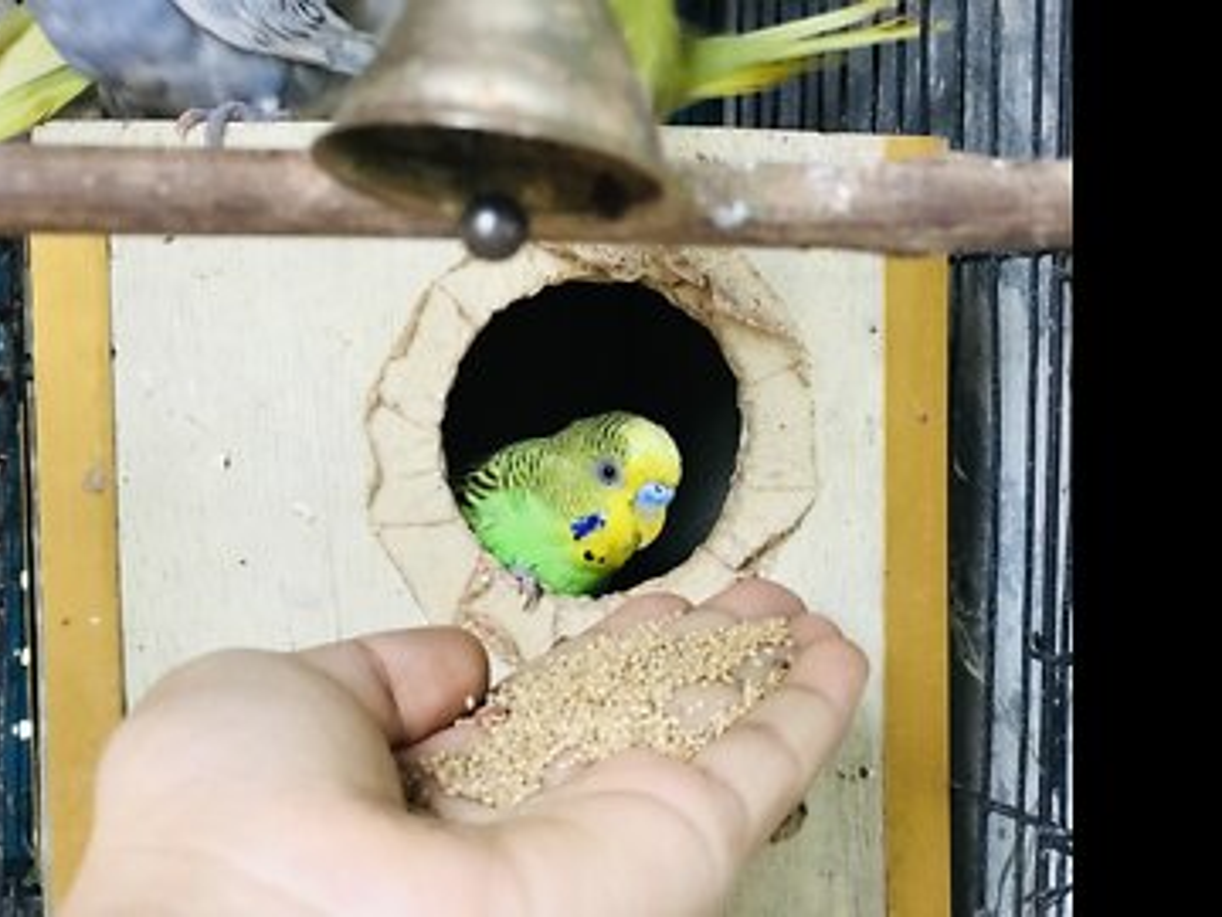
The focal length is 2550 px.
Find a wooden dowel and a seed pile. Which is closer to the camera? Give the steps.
Wooden dowel: pixel (341, 208), depth: about 34.6 cm
Seed pile: pixel (609, 708), depth: about 50.4 cm
Comparison: 34.6 < 50.4
Closer to the camera: wooden dowel
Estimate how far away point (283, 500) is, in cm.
54.6
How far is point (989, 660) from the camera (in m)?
0.599
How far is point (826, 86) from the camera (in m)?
0.659
